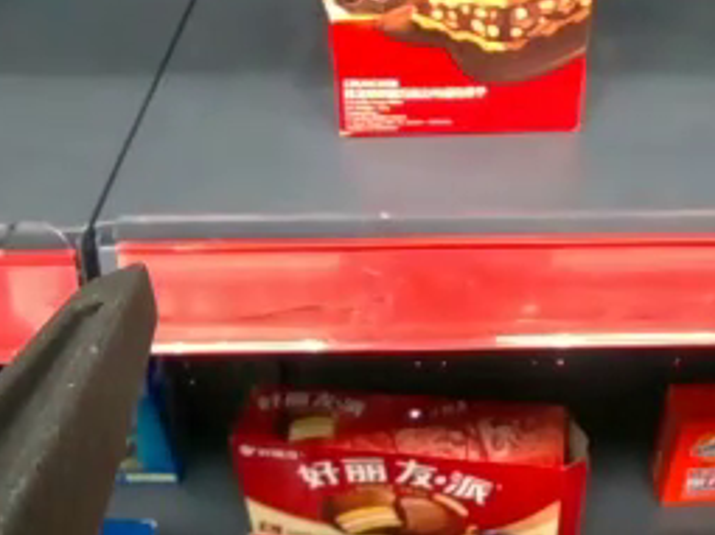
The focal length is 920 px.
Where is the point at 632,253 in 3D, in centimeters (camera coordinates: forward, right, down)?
(31.3, 9.6, -0.5)

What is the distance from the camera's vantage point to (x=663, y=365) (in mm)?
772

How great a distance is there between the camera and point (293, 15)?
0.47 m

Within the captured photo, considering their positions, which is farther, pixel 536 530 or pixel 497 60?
pixel 536 530

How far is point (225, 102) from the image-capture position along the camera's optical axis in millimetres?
404

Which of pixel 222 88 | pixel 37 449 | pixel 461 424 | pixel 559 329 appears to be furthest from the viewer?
pixel 461 424

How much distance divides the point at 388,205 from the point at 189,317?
0.08m

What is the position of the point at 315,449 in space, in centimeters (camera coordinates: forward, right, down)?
(63.7, -2.7, 12.7)

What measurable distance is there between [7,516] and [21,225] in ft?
0.90

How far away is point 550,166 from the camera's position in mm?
346

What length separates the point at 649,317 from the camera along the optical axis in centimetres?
31.7

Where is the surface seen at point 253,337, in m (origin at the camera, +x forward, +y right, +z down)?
(0.328, -0.035, 0.025)

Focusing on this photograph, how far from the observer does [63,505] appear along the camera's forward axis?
0.10 m

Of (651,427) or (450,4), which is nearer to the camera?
(450,4)

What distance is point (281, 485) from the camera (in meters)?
0.66

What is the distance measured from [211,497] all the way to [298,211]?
451 mm

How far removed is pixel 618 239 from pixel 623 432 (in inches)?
19.15

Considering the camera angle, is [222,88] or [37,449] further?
[222,88]

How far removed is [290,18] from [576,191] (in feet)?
0.66

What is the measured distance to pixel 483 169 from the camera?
13.66 inches

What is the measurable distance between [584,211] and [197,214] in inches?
5.42

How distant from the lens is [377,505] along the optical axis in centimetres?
65.7

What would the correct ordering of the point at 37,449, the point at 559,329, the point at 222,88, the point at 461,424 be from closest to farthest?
1. the point at 37,449
2. the point at 559,329
3. the point at 222,88
4. the point at 461,424
